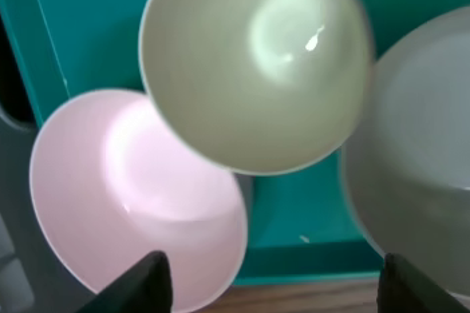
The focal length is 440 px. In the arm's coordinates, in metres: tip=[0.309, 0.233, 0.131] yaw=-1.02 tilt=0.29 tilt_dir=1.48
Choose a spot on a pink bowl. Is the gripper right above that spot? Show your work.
Pink bowl: at (133, 198)
Spot straight below the gripper: (337, 121)
Gap right in the picture ≈ -0.122 m
Gap up in the picture ≈ -0.058 m
Picture right, in the arm's axes = (cos(yaw), sin(yaw)) = (cos(-1.02), sin(-1.02)) = (0.523, -0.852)
Picture up, in the arm's axes = (-sin(yaw), cos(yaw)) = (0.852, 0.523)
Move = gap right × picture right + gap up × picture up = -0.122 × (0.523, -0.852) + (-0.058) × (0.852, 0.523) = (-0.113, 0.074) m
Target = tip + move = (0.309, 0.233) + (-0.113, 0.074) = (0.196, 0.307) m
Length of the move = √((-0.113)² + 0.074²) = 0.135 m
Lined up (within 0.02 m)? 0.135 ≥ 0.02, so no
